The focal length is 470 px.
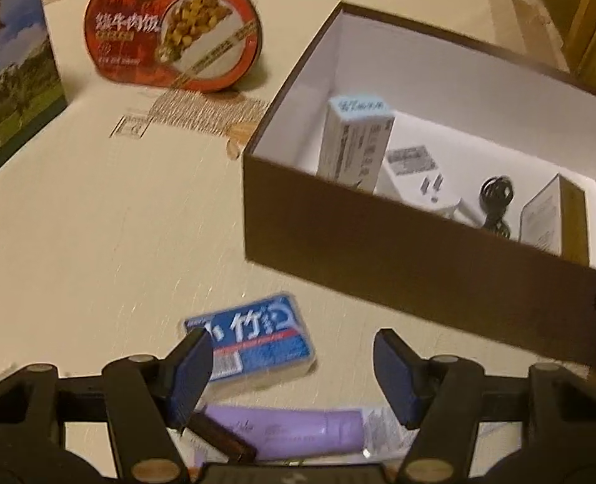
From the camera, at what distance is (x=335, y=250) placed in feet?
1.061

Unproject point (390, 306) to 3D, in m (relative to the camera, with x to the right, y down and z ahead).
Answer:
(0.073, 0.051, 0.359)

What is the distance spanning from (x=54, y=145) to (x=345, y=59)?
0.322 meters

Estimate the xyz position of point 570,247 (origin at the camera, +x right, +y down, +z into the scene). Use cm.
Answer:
(21.9, 0.6, 32.8)

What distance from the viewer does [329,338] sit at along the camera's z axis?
34.3 cm

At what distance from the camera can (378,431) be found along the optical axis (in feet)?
0.981

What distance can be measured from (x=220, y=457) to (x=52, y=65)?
410mm

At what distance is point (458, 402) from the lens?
0.083 metres

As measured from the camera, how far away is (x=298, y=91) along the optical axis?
37.0cm

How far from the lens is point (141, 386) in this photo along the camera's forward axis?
0.090 meters

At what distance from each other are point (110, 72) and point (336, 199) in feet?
1.187

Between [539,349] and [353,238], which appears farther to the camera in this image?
[539,349]

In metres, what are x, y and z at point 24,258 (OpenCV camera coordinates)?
(-0.236, 0.016, 0.354)

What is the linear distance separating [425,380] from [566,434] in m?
0.045

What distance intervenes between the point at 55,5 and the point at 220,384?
25.91 inches

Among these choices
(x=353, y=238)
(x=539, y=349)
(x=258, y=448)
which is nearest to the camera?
(x=258, y=448)

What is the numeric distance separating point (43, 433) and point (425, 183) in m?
0.371

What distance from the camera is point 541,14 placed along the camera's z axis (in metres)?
0.701

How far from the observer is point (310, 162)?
0.446 meters

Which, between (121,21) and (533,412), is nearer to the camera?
(533,412)

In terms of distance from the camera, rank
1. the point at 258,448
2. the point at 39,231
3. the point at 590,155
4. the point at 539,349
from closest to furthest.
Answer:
the point at 258,448
the point at 539,349
the point at 39,231
the point at 590,155

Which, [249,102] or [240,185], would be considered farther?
[249,102]

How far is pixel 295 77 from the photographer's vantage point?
1.135 feet
